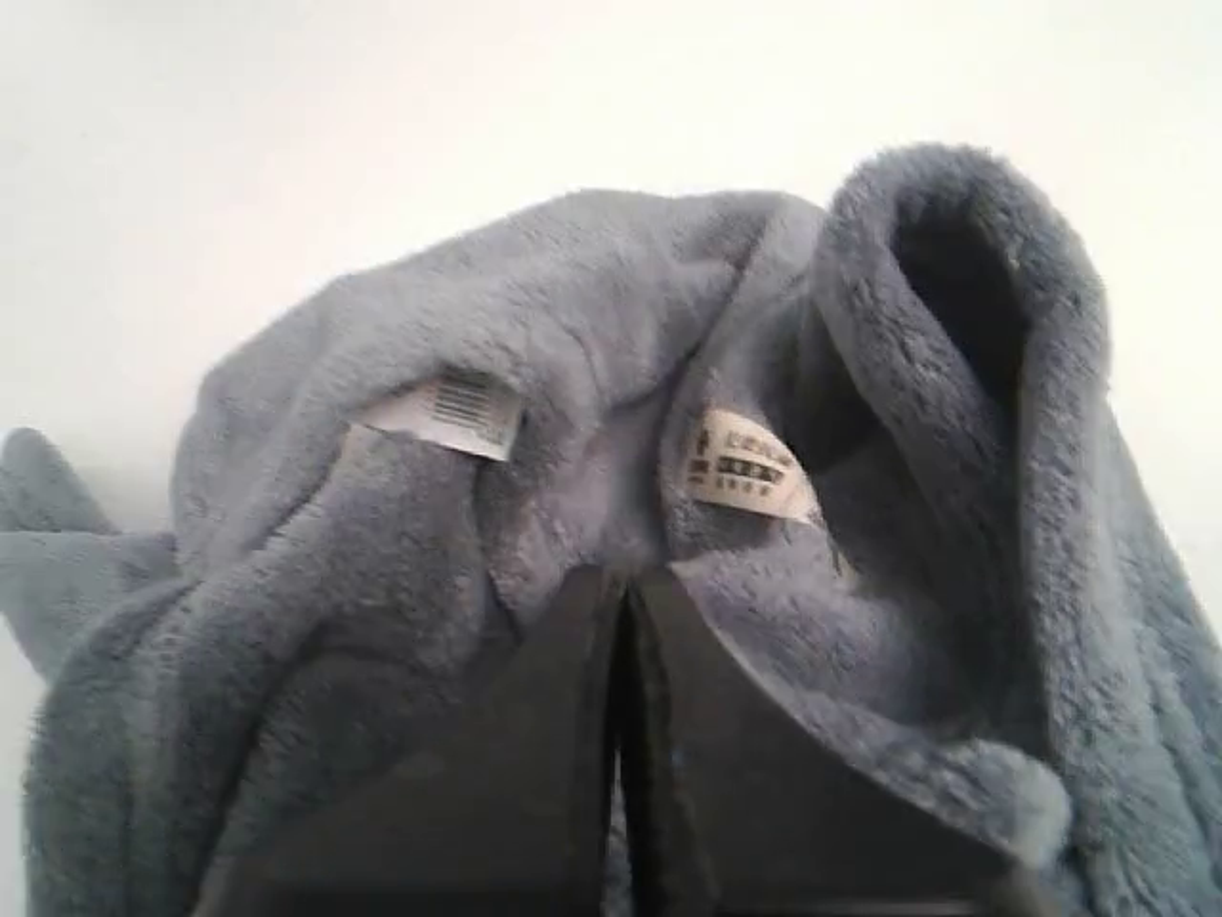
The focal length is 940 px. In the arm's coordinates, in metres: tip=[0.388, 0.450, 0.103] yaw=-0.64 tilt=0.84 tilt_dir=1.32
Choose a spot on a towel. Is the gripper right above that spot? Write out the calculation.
Towel: pixel (969, 610)
Spot straight below the gripper: (797, 752)
Gap right in the image ~ 0.042 m
Gap up in the image ~ 0.022 m
Image right, in the arm's axes = (cos(yaw), sin(yaw)) = (cos(-0.64), sin(-0.64)) = (0.802, -0.597)
Image up, in the arm's axes = (-sin(yaw), cos(yaw)) = (0.597, 0.802)
Move = gap right * image right + gap up * image up = 0.042 * (0.802, -0.597) + 0.022 * (0.597, 0.802) = (0.047, -0.007) m
New position = tip + move = (0.388, 0.450) + (0.047, -0.007) = (0.435, 0.443) m
Length of the move = sqrt(0.047**2 + (-0.007)**2) = 0.048 m
Lined up (within 0.02 m)? 0.048 >= 0.02, so no
